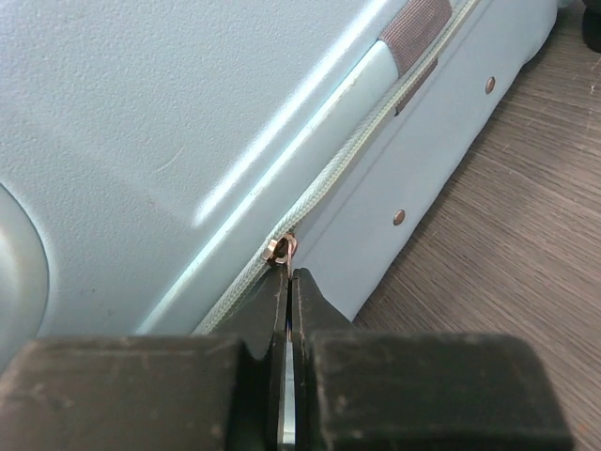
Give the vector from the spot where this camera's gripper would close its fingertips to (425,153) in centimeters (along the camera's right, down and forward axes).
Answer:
(7.1, -5.8, 4.5)

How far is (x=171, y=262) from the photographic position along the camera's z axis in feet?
0.398

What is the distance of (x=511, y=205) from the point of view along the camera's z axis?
0.219 meters

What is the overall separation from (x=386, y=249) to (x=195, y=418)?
0.634ft

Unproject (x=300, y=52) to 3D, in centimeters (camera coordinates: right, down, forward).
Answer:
(0.2, -5.9, 12.2)

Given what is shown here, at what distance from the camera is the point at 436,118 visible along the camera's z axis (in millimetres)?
186

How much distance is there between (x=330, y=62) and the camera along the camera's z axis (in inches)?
4.97

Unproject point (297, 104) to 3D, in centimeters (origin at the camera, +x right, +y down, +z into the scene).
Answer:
(0.1, -4.2, 12.4)

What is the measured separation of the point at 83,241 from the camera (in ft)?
0.353

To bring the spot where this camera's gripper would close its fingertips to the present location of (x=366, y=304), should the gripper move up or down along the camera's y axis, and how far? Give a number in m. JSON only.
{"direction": "down", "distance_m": 0.031}

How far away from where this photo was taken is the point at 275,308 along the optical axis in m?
0.097

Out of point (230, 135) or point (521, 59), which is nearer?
point (230, 135)

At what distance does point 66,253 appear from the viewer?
0.349 feet

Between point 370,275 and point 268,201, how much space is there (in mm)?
108

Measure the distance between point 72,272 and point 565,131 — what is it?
0.880ft

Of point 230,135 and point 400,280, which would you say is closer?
point 230,135

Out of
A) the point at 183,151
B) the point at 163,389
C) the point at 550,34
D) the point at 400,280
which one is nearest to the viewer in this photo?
the point at 163,389

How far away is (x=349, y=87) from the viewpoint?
0.129 meters

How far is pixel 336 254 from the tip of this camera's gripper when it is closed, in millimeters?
35

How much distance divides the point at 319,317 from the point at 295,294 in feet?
0.066

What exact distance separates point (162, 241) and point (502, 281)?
0.589ft

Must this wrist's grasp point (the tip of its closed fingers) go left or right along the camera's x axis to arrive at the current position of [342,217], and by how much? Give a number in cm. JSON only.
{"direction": "right", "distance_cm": 2.3}

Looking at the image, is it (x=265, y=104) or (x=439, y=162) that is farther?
(x=439, y=162)

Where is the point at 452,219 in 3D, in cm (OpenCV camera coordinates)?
(10.1, -0.7, 23.6)

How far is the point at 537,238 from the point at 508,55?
0.353ft

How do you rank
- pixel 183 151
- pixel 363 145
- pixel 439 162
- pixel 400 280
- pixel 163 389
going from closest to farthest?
1. pixel 163 389
2. pixel 183 151
3. pixel 363 145
4. pixel 439 162
5. pixel 400 280

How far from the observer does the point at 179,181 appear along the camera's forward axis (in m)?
0.115
